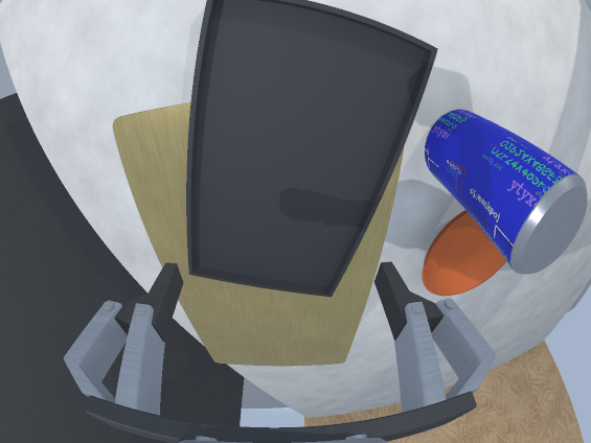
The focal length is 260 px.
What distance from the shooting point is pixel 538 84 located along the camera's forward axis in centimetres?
14.1

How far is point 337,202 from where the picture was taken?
0.692 ft

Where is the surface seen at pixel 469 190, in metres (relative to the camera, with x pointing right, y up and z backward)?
(0.106, 0.018, -0.132)

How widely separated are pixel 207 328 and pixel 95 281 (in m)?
0.347

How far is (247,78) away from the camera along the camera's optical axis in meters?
0.152

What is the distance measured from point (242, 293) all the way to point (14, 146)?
549 millimetres

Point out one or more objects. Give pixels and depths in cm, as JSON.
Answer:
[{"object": "can", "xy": [507, 188], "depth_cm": 9.9}, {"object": "tray", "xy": [293, 137], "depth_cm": 17.8}, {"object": "bowl", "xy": [460, 258], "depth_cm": 26.0}]

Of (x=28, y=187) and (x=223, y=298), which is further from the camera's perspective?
(x=28, y=187)

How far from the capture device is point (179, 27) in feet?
0.424

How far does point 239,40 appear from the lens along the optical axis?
135mm

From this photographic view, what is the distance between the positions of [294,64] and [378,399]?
2.750 feet

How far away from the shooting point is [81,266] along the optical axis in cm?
41.9

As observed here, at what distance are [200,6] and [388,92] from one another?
0.472 feet

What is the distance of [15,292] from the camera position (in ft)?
0.801

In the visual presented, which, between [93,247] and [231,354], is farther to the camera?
[93,247]

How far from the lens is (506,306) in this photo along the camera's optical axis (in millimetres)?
355

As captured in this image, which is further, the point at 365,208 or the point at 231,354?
the point at 231,354

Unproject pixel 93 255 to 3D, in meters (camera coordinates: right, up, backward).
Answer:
(-0.464, -0.080, -0.464)
